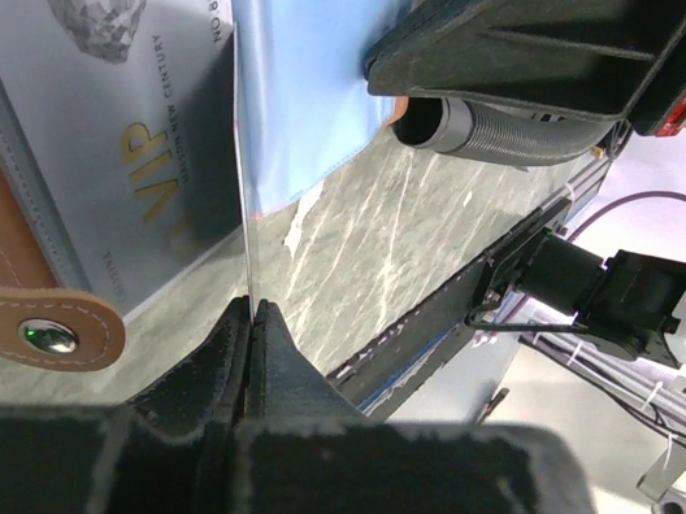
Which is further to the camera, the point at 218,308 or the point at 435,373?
the point at 435,373

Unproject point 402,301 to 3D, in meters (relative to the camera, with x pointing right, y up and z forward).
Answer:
(0.036, -0.028, 0.357)

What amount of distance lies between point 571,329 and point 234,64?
1.508 feet

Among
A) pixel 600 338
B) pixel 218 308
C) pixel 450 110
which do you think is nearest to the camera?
pixel 218 308

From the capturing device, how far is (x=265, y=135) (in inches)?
6.12

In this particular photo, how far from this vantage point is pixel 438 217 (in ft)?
1.094

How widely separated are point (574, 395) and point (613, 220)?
0.341 meters

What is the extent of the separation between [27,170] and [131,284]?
4.8cm

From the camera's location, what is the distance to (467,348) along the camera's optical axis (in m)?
0.583

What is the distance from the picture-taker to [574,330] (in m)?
0.515

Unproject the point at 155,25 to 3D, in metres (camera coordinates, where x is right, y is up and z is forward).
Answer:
(-0.037, 0.046, 0.107)

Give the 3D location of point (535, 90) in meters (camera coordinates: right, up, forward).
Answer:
(0.061, 0.053, 0.185)

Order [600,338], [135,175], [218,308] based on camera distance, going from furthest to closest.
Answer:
1. [600,338]
2. [218,308]
3. [135,175]

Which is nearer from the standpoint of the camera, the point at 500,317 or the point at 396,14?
the point at 396,14

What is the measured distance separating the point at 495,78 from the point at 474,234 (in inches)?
9.34

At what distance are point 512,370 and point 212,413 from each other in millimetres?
1034

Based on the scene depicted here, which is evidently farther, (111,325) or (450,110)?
(450,110)

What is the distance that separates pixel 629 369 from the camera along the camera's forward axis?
0.844m

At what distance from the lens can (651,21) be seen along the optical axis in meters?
0.163

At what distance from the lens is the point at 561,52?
177mm

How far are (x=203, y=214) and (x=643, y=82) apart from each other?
13.4 cm

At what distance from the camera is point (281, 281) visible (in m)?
0.221

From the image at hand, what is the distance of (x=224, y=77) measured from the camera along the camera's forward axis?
132 mm
